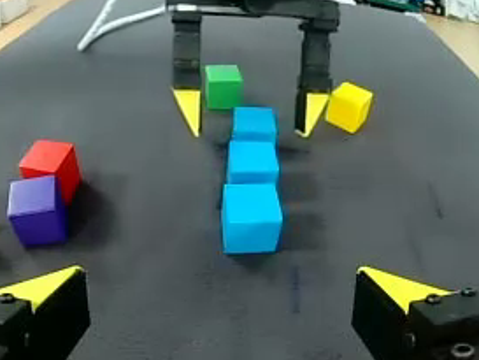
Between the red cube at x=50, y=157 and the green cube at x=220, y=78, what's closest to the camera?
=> the red cube
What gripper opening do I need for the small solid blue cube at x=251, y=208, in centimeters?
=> 3 centimeters
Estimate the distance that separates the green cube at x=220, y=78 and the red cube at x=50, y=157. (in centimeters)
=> 16 centimeters
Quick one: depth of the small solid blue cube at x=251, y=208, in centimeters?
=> 20 centimeters
